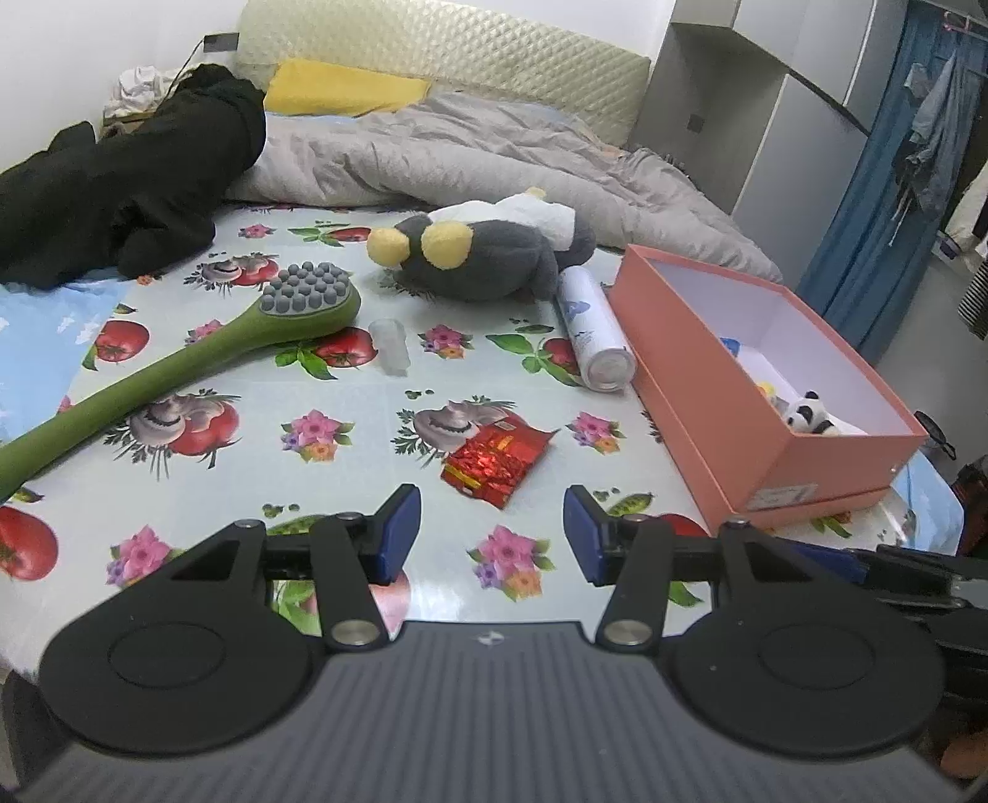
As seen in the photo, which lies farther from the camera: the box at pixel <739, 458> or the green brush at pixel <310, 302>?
the green brush
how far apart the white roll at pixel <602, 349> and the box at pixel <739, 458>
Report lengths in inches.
7.1in
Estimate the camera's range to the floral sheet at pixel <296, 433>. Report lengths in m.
0.346m
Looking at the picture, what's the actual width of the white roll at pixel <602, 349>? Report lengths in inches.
2.2in
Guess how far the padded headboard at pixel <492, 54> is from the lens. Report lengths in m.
1.597m
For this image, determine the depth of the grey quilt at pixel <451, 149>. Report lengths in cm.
76.6cm
